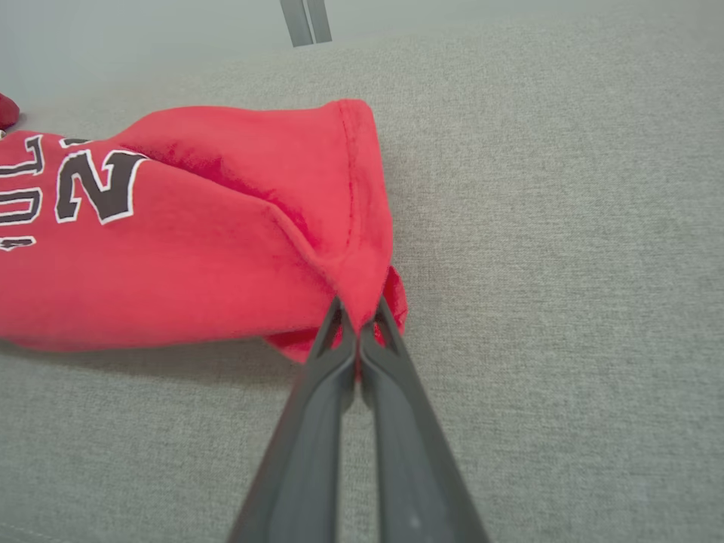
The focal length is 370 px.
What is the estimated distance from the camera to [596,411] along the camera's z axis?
143mm

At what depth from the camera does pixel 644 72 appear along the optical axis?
258mm

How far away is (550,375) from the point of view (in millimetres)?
152

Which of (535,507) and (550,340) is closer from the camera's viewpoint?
(535,507)

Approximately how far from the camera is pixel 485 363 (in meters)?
0.159

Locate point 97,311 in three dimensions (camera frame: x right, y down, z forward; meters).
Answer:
(-0.122, 0.018, 0.164)

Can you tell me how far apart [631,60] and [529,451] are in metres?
0.287

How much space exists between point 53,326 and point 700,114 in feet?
1.240

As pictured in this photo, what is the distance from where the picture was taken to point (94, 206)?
187mm

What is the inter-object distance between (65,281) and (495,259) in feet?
0.694

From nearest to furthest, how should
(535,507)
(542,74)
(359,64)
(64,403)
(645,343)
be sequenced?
(535,507), (645,343), (64,403), (542,74), (359,64)

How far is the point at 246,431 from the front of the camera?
16.2 cm

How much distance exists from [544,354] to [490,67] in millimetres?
234

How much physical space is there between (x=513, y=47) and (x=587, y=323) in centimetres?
25.2

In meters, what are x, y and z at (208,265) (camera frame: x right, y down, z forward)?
(-0.068, -0.002, 0.161)

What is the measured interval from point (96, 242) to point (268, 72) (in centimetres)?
25.1

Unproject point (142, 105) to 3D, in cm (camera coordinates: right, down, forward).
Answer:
(-22.2, -16.8, 36.0)

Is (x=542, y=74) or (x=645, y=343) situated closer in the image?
(x=645, y=343)

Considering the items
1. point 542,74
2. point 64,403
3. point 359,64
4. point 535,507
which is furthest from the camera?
point 359,64

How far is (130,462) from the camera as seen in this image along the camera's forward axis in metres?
0.165

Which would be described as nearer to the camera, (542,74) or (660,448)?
(660,448)

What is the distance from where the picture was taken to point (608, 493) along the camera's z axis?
0.131 metres

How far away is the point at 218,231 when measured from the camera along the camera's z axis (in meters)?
0.163
